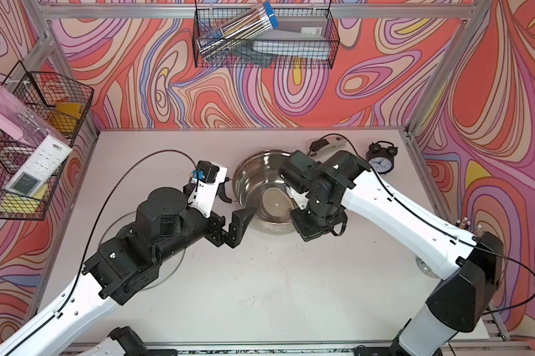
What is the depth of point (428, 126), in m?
1.176
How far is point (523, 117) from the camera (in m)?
0.773
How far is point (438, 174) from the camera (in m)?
1.121
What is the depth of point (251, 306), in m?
0.839
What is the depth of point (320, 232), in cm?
67.7
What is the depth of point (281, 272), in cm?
89.4
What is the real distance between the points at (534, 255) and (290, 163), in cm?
61.7
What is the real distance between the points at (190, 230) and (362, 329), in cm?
55.9
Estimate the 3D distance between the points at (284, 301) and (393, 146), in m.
0.582
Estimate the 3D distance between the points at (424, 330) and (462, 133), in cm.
66.3
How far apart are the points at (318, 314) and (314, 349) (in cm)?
8.0
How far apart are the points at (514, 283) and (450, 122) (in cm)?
48.3
